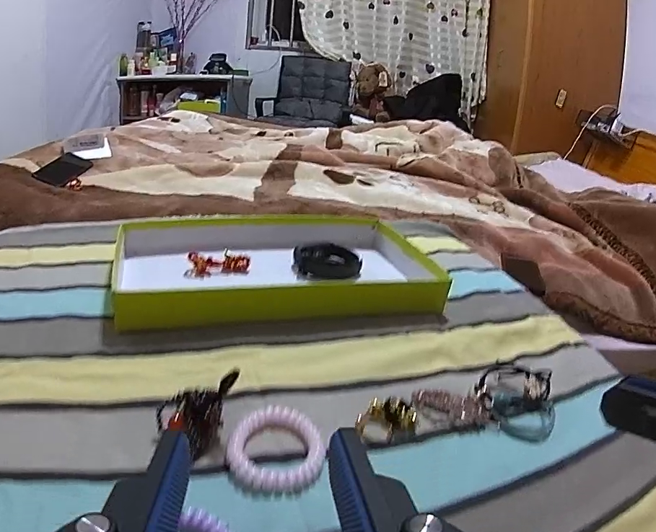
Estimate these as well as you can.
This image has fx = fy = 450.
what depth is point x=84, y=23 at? The camera is 6.2 feet from point x=84, y=23.
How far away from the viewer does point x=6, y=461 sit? The depth is 0.5 feet.
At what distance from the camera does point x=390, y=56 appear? Looks like 8.5 feet.
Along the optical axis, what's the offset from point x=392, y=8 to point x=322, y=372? Approximately -7.1 feet.
